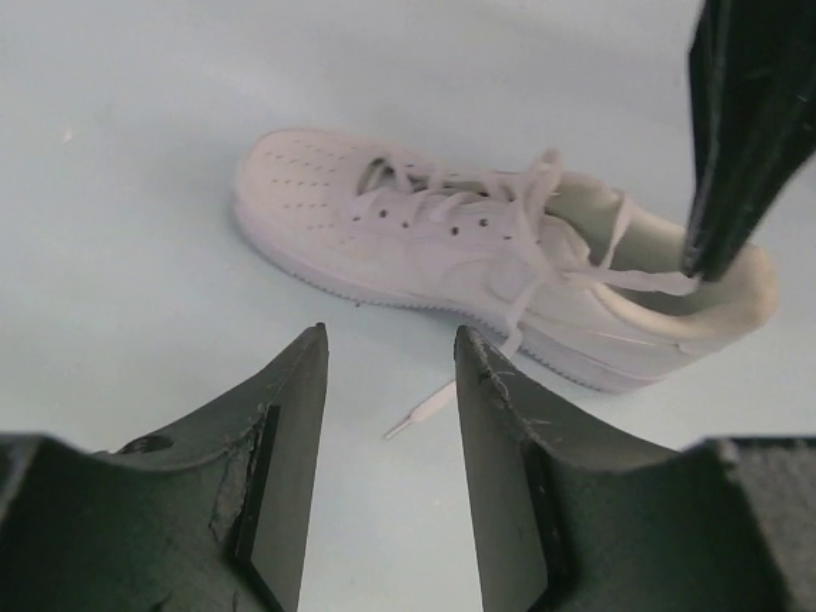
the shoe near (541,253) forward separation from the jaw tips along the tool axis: 8.0 cm
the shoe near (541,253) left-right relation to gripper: right
